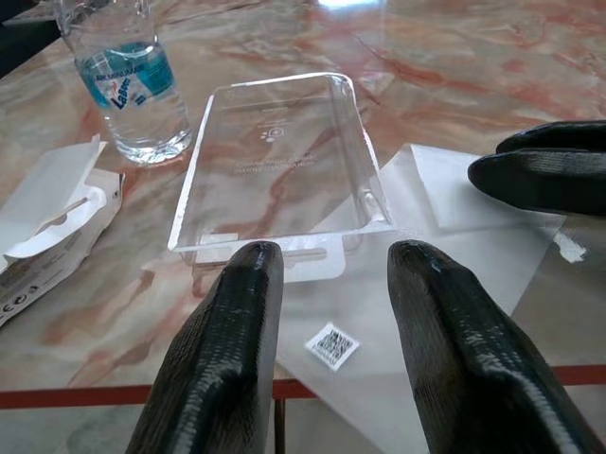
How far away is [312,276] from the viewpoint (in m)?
0.16

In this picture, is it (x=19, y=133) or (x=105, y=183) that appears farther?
(x=19, y=133)

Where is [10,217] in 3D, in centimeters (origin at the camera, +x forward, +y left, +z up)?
(20.3, 15.8, 0.6)

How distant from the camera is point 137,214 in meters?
0.22

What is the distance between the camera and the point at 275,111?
11.41 inches

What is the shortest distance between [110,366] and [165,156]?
0.479ft

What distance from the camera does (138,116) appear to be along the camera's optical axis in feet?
0.75

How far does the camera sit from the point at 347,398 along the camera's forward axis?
0.14 m

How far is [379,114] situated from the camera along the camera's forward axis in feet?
0.89

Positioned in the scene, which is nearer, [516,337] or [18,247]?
[516,337]

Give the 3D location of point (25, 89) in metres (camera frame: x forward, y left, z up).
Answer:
(0.387, 0.287, 0.142)

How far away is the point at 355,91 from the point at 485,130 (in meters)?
0.11

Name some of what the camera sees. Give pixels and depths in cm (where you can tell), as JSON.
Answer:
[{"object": "thin clear film", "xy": [445, 236]}, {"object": "small code sticker", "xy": [332, 345], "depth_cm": 14.8}]

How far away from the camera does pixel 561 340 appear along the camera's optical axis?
0.464 feet

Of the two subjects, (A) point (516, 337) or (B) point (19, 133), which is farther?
(B) point (19, 133)

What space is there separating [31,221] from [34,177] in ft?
0.18

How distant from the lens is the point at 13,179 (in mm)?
259

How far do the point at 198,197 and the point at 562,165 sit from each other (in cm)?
17.7
